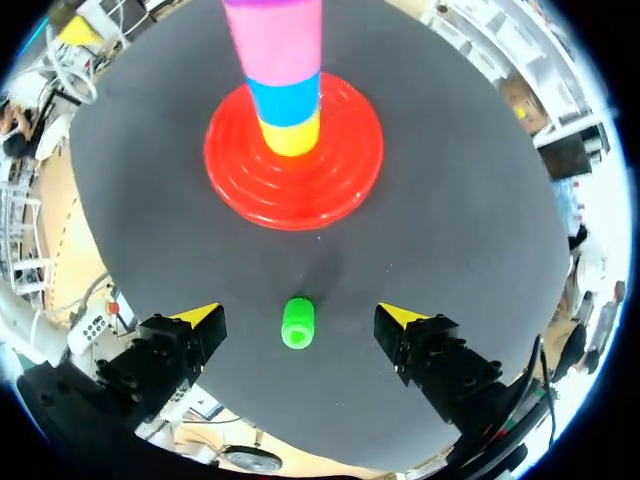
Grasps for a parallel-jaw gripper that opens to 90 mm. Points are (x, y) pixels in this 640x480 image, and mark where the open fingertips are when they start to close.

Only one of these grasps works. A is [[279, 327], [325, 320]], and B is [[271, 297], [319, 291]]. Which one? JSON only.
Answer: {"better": "A", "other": "slips"}

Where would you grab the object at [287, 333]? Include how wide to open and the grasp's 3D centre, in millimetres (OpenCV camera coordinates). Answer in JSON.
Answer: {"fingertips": [[271, 313], [327, 322]], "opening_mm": 47, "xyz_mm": [-7, 69, 163]}

